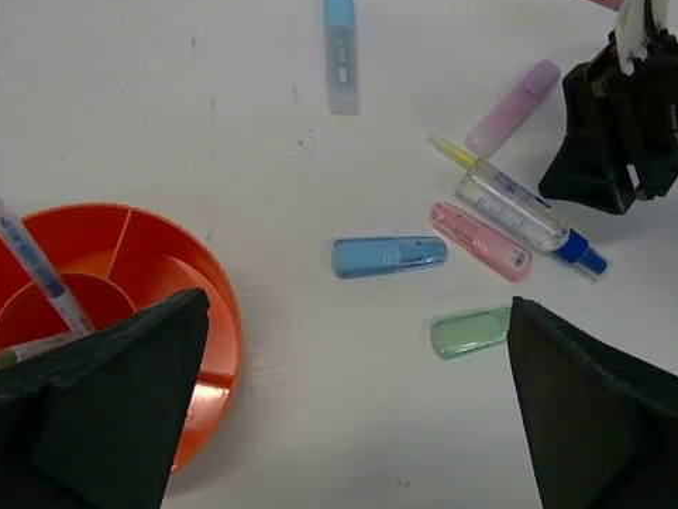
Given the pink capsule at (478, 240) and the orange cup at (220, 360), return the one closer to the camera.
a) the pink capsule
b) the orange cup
b
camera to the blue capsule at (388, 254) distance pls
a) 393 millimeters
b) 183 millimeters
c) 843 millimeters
a
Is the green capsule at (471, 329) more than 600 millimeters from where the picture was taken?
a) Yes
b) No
b
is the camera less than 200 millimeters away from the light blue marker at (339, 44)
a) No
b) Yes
a
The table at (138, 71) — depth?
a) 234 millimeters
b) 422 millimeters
b
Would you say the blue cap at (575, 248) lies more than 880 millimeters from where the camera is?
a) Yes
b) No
b
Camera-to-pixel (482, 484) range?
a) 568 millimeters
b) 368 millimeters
b
